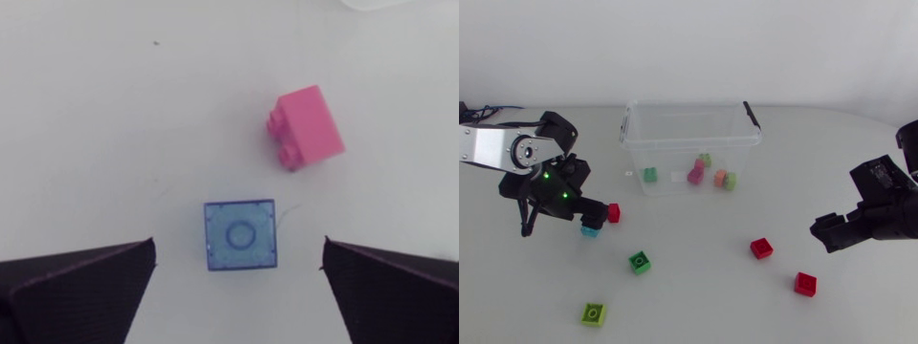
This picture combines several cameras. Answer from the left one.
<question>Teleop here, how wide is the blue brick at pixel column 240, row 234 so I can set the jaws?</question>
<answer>3.1 centimeters</answer>
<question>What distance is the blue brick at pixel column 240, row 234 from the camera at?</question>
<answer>12.6 centimeters</answer>
